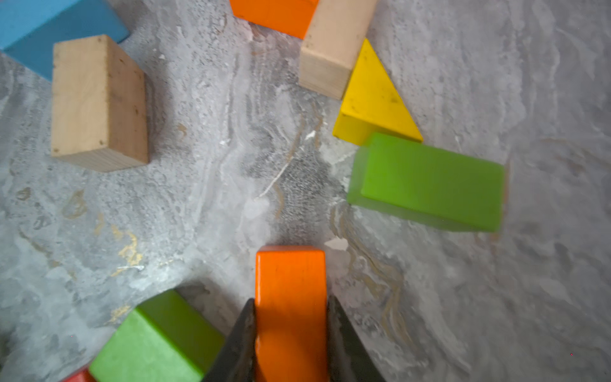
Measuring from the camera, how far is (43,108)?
0.138 metres

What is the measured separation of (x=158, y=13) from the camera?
0.485 ft

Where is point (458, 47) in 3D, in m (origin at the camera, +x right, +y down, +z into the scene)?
(0.108, -0.085, 0.139)

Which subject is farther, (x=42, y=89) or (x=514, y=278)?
(x=42, y=89)

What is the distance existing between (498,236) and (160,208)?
0.633 feet

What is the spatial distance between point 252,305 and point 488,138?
158 millimetres

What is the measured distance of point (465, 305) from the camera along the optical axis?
0.113 meters

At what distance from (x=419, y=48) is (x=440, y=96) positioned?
3.3cm

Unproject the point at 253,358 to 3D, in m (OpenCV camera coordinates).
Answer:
(-0.015, 0.062, 0.083)

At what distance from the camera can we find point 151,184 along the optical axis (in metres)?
0.128

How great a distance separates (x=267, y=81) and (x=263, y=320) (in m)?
0.124

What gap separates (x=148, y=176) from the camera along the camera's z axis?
0.129 metres

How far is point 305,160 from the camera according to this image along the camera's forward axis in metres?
0.128

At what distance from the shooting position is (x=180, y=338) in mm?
90

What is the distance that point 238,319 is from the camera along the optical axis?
3.13 inches

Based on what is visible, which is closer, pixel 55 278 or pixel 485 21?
pixel 55 278

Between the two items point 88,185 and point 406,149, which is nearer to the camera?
point 406,149
